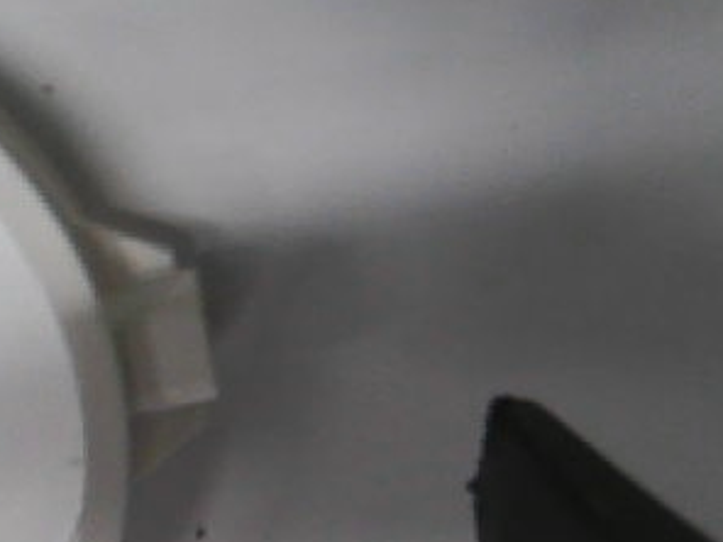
Tell me the distance between the camera and pixel <663, 474>. (Unit: centimeters) Format: JSON

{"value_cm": 19.1}

Report the depth value at pixel <484, 479>. (Unit: centimeters) Format: JSON

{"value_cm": 11.7}

From where this photo was taken, how far away is pixel <472, 391>? (Unit: centimeters) Format: JSON

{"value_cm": 18.4}

Quick one: depth of pixel <685, 462>? (Unit: centimeters) Format: JSON

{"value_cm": 19.1}

Checking: how far is pixel <294, 531> from my camera right now? (Unit: centimeters) Format: JSON

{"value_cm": 18.5}

From the viewpoint of this shot, is pixel <528, 15> under 30 cm away? Format: JSON

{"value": true}

Estimate depth: pixel <448, 260>. (Unit: centimeters) Format: JSON

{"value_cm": 18.0}

